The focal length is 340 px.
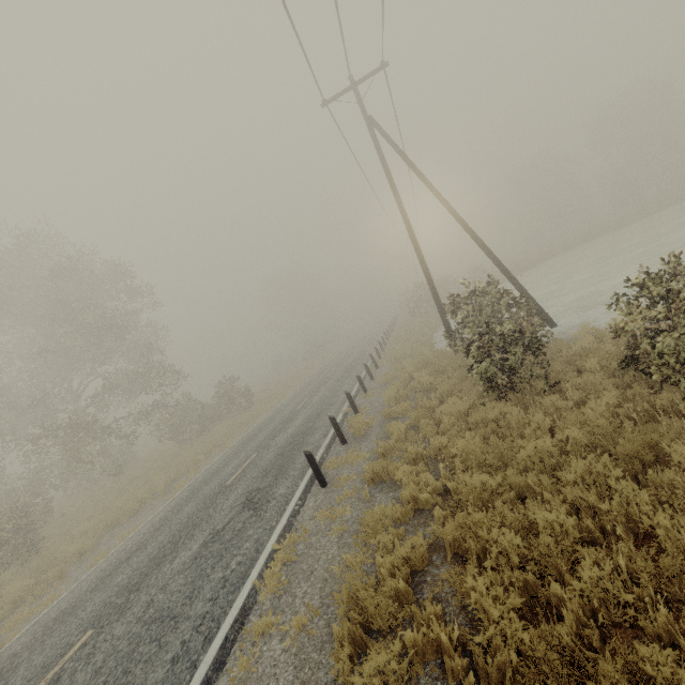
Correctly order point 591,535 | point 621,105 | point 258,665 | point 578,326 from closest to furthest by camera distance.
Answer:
point 591,535 → point 258,665 → point 578,326 → point 621,105

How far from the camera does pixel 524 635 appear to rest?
3.16 m

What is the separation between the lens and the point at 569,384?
7.79 metres

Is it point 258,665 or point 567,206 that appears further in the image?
point 567,206

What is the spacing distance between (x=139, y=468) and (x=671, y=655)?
29.2m

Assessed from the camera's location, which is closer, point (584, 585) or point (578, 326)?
point (584, 585)

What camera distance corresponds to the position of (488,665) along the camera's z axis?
3426mm

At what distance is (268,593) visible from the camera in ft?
19.1

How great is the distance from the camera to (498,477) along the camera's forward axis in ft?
18.3

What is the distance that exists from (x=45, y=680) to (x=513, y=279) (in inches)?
644

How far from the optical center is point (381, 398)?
46.9 ft

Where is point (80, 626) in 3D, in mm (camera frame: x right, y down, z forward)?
(-5462, 5931, 7148)

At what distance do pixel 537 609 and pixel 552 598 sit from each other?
201mm

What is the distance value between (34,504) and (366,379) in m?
20.6

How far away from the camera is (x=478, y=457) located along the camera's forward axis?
6.43m

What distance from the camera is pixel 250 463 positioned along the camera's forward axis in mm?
12852

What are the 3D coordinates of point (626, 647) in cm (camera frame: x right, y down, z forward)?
(245, 262, 295)

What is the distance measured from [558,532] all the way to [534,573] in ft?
1.88

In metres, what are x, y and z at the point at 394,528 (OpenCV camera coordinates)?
(0.91, 3.26, 6.02)

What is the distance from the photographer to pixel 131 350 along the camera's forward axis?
979 inches

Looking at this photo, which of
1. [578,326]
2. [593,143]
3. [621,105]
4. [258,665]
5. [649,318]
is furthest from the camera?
[593,143]

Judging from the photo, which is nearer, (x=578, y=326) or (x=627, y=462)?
(x=627, y=462)
